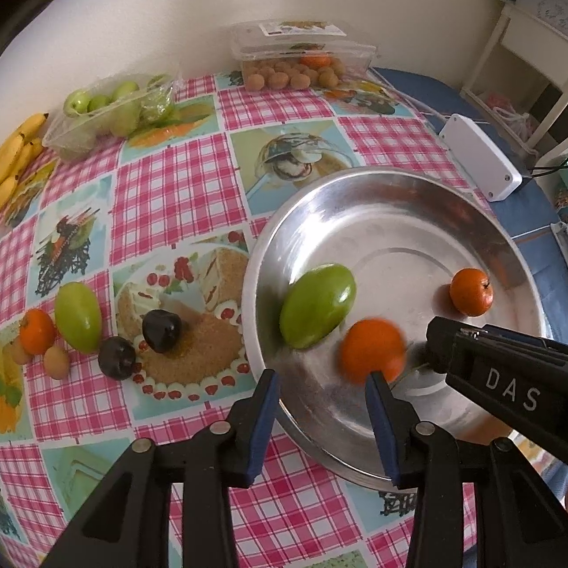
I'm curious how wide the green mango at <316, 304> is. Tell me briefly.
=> Probably around 35 mm.
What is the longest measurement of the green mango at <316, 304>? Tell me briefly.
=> I'd guess 55 mm.
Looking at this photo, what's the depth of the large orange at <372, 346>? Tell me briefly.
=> About 146 mm from the camera.
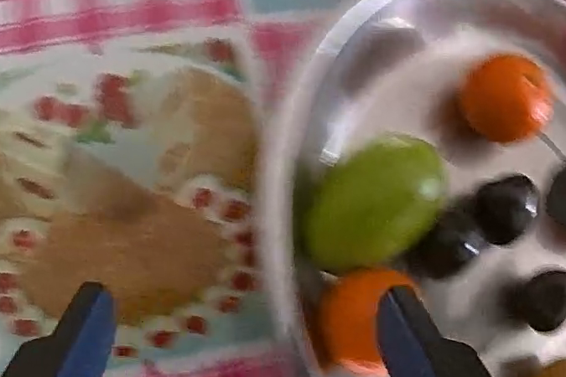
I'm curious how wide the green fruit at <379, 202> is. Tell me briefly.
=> Probably around 37 mm.
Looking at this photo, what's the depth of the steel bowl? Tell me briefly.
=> About 203 mm from the camera.
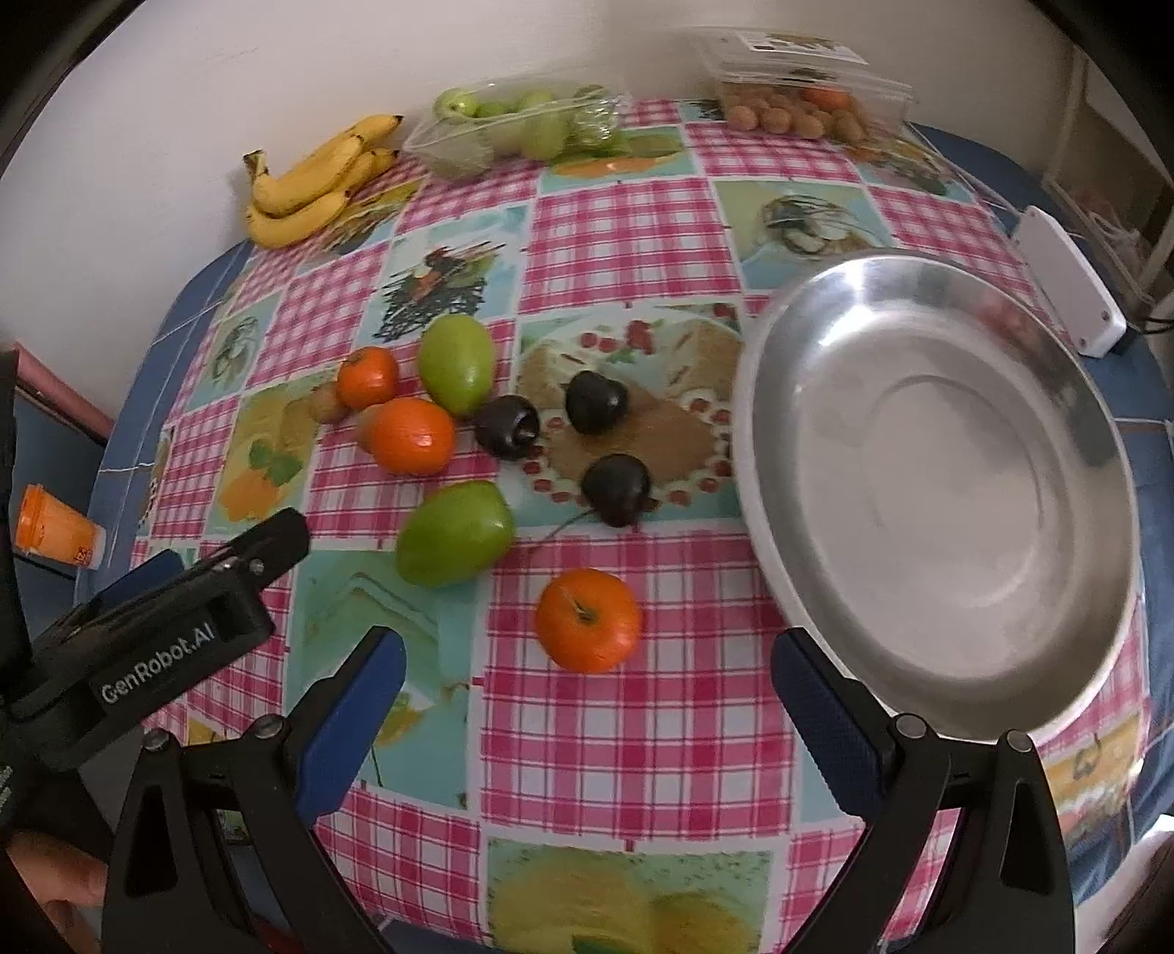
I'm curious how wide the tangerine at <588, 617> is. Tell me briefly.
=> Probably around 36 mm.
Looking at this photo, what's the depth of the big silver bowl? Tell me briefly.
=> About 154 mm from the camera.
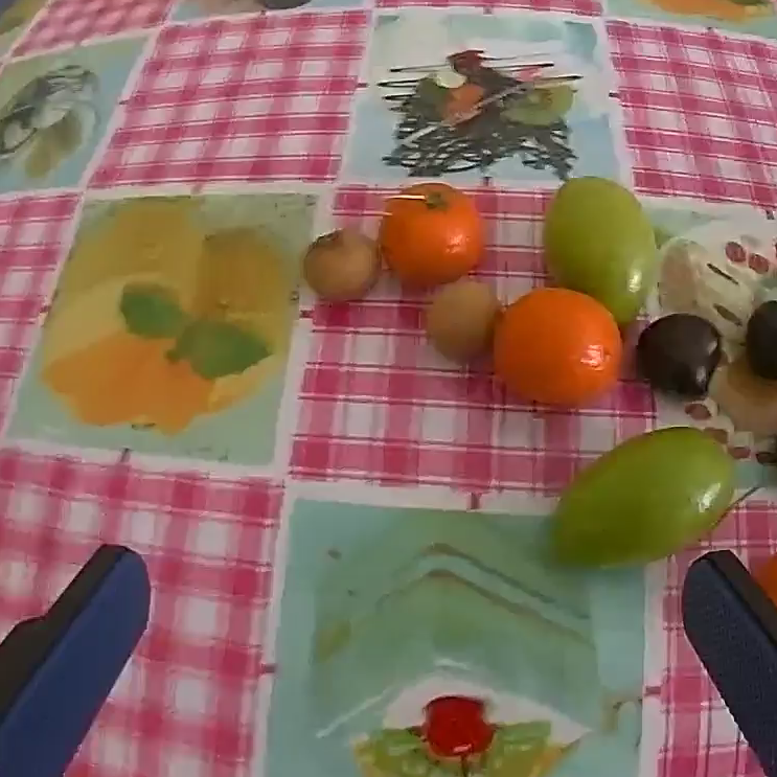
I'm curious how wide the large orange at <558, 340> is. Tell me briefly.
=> Probably around 39 mm.
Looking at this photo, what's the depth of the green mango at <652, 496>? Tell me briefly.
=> About 167 mm from the camera.
